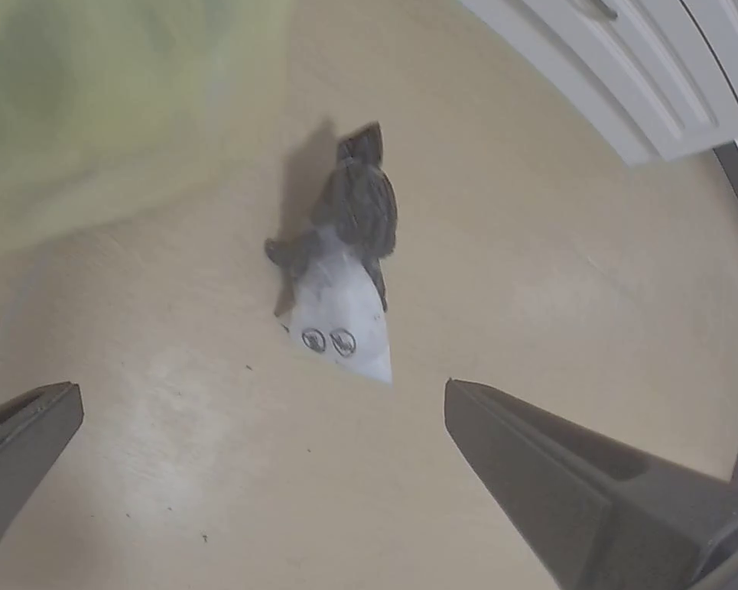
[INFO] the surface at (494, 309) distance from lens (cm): 52.7
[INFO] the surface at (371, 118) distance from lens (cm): 42.6
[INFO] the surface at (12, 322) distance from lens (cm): 24.6
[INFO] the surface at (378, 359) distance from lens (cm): 33.7
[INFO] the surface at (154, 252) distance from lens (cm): 30.9
